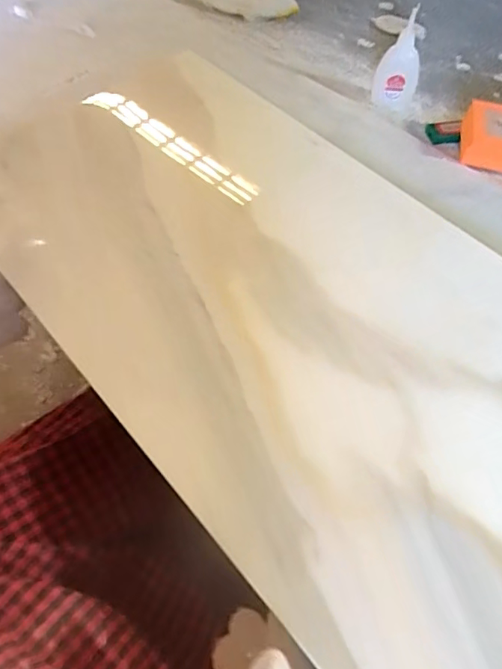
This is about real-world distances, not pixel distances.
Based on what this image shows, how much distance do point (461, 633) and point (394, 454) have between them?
0.317 ft

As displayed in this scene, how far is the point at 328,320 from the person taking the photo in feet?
1.204

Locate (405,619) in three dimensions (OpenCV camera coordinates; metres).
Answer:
(0.082, 0.151, 0.279)

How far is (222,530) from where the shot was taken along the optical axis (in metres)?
0.307

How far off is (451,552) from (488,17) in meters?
0.635

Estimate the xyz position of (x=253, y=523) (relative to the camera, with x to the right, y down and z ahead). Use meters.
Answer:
(0.002, 0.111, 0.307)

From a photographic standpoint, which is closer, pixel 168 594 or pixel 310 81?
pixel 168 594

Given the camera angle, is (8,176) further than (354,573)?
Yes

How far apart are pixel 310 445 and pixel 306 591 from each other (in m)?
0.082

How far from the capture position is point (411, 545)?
29.7cm

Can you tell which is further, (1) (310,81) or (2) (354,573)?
(1) (310,81)

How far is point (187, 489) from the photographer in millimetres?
320

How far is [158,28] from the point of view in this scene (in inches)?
22.43

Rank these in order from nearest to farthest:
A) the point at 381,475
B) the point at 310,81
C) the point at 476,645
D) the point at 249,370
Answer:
the point at 476,645
the point at 381,475
the point at 249,370
the point at 310,81

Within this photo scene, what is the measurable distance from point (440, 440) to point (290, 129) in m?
0.316

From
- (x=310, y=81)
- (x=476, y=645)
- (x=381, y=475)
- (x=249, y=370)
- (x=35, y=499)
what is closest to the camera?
(x=476, y=645)

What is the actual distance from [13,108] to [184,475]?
0.437 m

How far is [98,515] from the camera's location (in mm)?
420

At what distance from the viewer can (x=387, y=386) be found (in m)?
0.344

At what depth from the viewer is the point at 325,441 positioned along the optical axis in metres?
0.328

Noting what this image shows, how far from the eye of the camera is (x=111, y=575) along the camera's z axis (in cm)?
41.1

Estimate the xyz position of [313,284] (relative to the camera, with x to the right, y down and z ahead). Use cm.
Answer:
(4.7, -3.8, 37.6)

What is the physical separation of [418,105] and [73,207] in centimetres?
37.4
